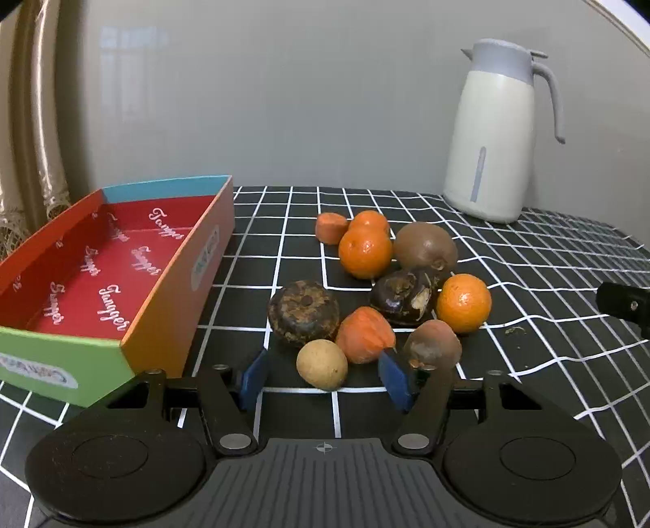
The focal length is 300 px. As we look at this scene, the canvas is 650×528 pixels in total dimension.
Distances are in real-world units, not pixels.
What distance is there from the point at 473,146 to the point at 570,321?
25.9 cm

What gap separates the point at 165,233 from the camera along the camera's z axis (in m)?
0.298

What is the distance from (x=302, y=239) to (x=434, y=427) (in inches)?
10.08

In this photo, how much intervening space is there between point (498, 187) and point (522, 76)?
0.554 ft

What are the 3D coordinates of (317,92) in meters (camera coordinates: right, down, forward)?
(-0.011, -0.293, 0.411)

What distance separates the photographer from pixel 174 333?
14.5 cm

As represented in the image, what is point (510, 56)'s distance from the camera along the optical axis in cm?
26.1

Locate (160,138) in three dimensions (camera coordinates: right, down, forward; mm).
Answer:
(-292, -250, 436)

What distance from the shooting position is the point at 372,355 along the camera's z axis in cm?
16.0

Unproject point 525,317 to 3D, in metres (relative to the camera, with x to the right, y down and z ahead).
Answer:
(0.159, 0.030, 0.202)

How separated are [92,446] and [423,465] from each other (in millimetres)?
74

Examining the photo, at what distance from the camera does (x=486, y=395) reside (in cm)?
7.7

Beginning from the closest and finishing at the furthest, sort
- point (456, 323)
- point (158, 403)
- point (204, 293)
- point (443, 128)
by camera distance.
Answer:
point (158, 403)
point (456, 323)
point (204, 293)
point (443, 128)

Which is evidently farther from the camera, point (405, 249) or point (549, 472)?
point (405, 249)

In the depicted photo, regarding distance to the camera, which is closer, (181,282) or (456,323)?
(181,282)

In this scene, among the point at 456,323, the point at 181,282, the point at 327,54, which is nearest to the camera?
the point at 181,282

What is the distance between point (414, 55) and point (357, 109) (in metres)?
0.137

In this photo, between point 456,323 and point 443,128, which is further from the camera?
point 443,128

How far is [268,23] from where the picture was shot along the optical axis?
1.123ft

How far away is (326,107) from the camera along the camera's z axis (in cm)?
42.4

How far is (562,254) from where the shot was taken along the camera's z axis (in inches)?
12.61

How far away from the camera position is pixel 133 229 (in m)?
0.303

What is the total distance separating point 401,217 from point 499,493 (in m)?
0.357
